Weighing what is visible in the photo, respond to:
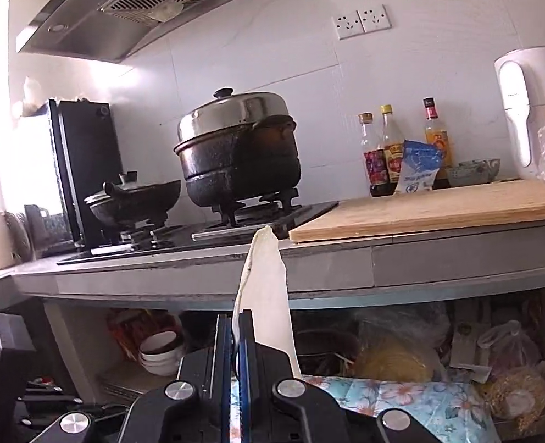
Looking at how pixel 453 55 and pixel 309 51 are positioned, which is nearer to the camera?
pixel 453 55

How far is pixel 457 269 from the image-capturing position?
39.3 cm

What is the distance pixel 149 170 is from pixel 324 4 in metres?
0.914

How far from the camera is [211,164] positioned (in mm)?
668

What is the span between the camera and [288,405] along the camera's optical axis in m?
0.073

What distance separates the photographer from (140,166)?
1.314 m

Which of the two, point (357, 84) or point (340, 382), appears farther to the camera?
point (357, 84)

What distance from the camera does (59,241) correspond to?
118.4 centimetres

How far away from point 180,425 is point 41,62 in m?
1.859

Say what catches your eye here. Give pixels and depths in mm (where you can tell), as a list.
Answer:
- grey counter (455,258): 392 mm
- white plastic rice spoon (266,291)
- cutting board (439,209)

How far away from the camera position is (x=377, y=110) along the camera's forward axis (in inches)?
35.93

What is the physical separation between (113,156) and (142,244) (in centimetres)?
70.9

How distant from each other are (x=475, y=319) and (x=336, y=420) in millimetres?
804

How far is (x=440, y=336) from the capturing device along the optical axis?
54.2cm

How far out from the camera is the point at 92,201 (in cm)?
88.1

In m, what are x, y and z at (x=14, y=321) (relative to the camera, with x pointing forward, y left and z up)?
(0.199, 0.201, -0.077)

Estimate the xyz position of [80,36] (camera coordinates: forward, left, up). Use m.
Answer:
(0.943, 0.664, 0.687)

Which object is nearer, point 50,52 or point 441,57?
point 441,57
